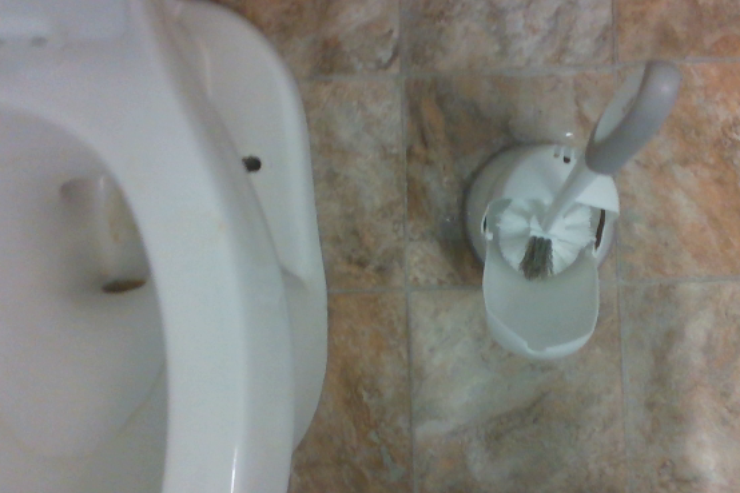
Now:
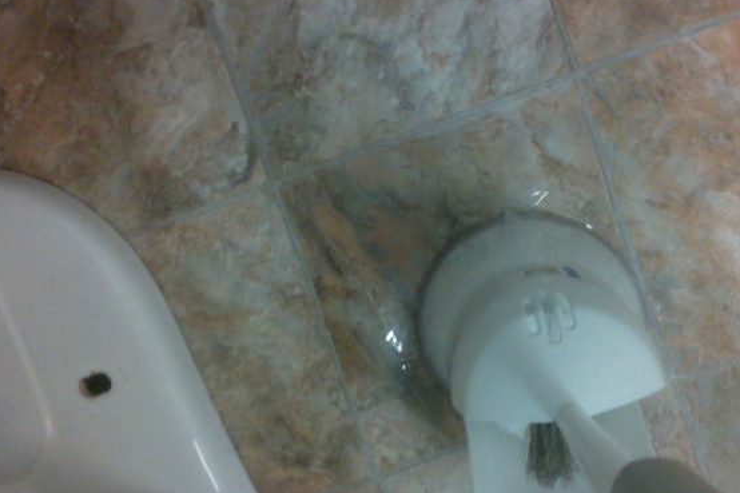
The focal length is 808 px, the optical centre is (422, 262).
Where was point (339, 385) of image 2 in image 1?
[402, 220]
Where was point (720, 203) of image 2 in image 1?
[681, 175]
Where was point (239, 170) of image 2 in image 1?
[384, 60]
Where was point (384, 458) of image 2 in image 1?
[415, 278]
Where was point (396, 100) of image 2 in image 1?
[497, 47]
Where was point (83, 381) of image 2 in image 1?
[244, 159]
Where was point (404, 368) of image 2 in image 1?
[447, 221]
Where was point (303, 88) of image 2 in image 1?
[442, 21]
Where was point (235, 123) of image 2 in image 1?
[392, 29]
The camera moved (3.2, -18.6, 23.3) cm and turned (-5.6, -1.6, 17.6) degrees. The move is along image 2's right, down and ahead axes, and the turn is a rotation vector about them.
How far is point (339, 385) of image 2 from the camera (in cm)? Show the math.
Same point in image 1: (402, 220)
Lens distortion: small
With the camera's turn undone = (402, 220) rotated by (5.6, 1.6, -17.6) degrees = (400, 146)
Disparity in y = 146 − 385 = -239 px
Pixels from centre = 146 − 262 = -116 px
Depth = (focal length × move down − pixels from centre × move ahead) / disparity = (808 × (-18.6) − (-116) × 23.3) / (-239) = (-15028.8 − (-2702.8)) / (-239) = -12326 / (-239) = 51.6 cm
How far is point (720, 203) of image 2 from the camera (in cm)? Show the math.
Same point in image 1: (681, 175)
Lens distortion: small
With the camera's turn undone = (681, 175) rotated by (5.6, 1.6, -17.6) degrees = (659, 14)
Disparity in y = 14 − 203 = -189 px
Pixels from centre = 14 − 262 = -248 px
Depth = (focal length × move down − pixels from centre × move ahead) / disparity = (808 × (-18.6) − (-248) × 23.3) / (-189) = (-15028.8 − (-5778.4)) / (-189) = -9250.4 / (-189) = 48.9 cm
